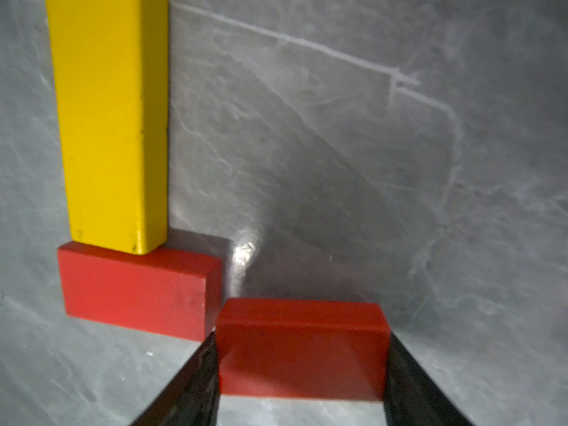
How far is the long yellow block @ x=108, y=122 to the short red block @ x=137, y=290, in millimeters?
approximately 58 millimetres
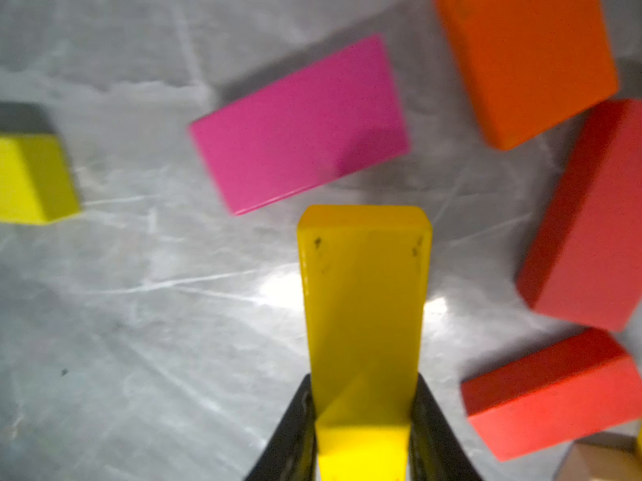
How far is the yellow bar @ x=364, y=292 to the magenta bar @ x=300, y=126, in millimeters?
approximately 47 millimetres
